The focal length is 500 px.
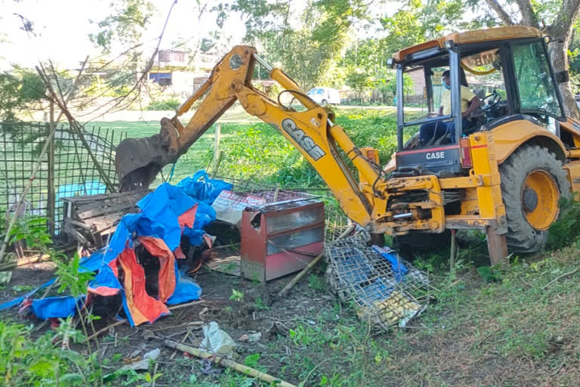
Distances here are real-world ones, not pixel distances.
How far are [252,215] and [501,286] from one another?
270cm

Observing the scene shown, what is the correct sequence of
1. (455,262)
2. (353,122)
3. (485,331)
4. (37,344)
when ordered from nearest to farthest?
(37,344) < (485,331) < (455,262) < (353,122)

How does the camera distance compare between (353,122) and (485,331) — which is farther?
(353,122)

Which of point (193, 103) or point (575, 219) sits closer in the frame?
point (575, 219)

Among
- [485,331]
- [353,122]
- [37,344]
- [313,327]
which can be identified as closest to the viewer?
[37,344]

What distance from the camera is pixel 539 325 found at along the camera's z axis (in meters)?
3.57

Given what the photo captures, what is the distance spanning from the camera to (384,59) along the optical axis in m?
18.6

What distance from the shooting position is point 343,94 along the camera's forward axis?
41031 mm

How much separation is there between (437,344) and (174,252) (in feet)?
9.47

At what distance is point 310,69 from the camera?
20016mm

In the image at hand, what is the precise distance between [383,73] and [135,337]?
18706mm

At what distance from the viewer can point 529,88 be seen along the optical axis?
19.0 feet

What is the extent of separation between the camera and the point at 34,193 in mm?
6641

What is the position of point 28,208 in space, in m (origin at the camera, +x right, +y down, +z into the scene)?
(-3.32, 0.20, 6.36)

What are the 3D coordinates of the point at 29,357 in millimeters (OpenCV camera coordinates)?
(-1692, 1061, 3254)

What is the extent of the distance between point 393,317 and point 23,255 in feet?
14.9

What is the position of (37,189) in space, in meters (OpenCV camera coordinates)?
(-3.38, -0.06, 6.71)

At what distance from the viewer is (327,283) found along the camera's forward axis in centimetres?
541

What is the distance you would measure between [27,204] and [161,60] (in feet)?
10.6

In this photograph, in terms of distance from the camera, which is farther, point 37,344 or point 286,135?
point 286,135

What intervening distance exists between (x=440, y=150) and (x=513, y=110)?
3.46ft

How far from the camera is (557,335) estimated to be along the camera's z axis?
3.32 meters

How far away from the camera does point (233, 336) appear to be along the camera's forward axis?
4.39 meters
